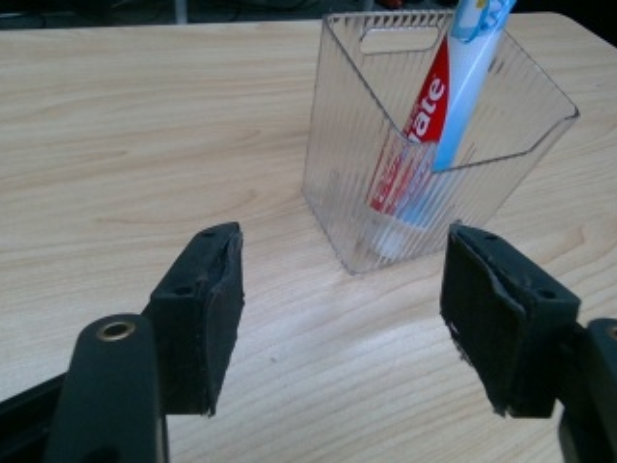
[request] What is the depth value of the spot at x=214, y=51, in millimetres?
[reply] That's 386 millimetres.
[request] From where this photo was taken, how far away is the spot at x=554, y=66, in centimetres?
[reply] Somewhere near 48.6 centimetres.
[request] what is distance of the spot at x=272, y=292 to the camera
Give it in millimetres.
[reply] About 238 millimetres from the camera.
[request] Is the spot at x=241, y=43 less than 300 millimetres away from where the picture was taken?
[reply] No.
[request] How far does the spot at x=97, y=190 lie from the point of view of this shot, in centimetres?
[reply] About 26.1 centimetres from the camera.
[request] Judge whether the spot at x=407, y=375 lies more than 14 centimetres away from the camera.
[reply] Yes.
